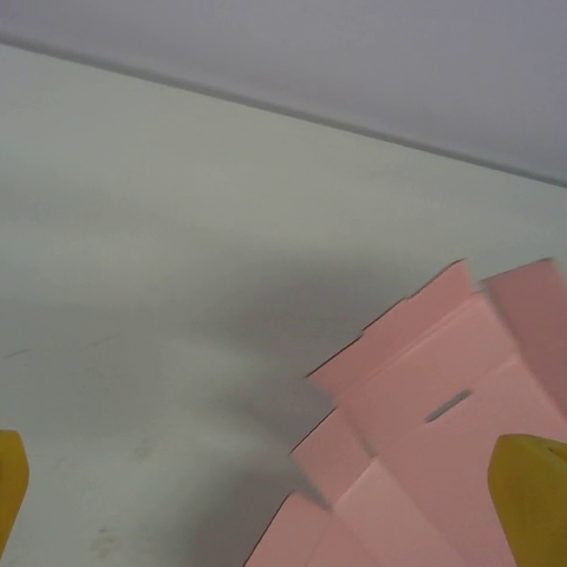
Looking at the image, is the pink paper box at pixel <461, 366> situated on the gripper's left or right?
right
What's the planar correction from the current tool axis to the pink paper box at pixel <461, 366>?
10.5 centimetres to the right, 7.1 centimetres down
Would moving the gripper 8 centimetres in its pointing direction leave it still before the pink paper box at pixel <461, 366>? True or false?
true
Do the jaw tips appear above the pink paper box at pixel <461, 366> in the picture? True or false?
false
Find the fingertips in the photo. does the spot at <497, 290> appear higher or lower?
higher
